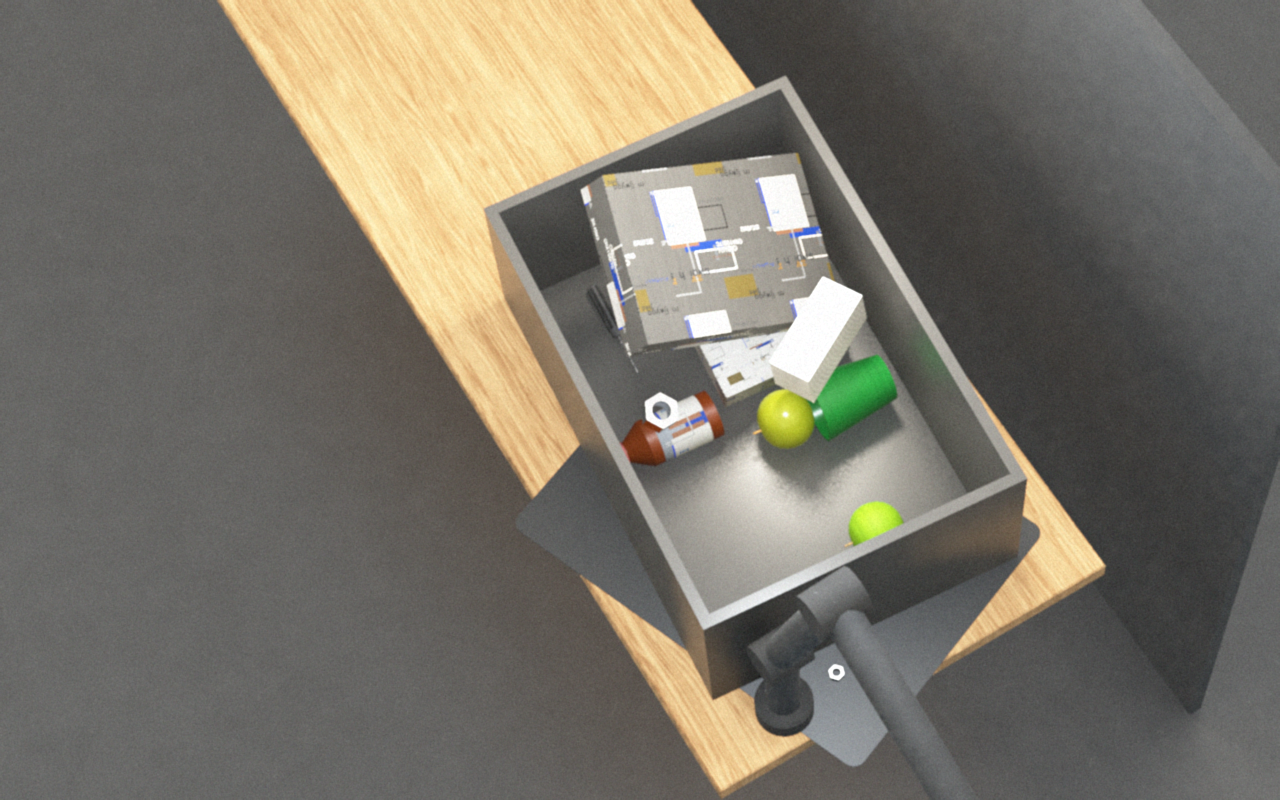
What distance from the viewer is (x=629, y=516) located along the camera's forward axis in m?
3.241

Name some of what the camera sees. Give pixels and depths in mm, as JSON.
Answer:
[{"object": "box", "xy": [707, 250], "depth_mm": 3275}, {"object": "cup", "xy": [852, 395], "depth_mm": 3321}]

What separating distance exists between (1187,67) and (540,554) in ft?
5.159

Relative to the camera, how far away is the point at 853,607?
2.687 m

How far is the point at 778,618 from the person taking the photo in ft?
10.228

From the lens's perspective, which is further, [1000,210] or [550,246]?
[1000,210]

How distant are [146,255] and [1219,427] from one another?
189.7 cm

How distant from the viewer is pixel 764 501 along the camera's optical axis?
3348 mm

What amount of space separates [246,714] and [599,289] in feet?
3.371

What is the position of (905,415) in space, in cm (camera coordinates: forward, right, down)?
(338.6, 32.2, 1.9)

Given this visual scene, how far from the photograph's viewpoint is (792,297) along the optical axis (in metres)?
3.320

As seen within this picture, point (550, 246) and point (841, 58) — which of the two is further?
point (841, 58)

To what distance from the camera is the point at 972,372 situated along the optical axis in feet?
13.587

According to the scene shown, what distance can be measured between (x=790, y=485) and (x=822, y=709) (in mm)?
286

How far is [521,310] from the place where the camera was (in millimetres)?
3382

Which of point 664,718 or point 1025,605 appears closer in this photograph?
point 1025,605

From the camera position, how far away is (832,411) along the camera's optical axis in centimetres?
331.4

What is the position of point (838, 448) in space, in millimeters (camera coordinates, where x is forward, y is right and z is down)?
(3372, 240, 59)
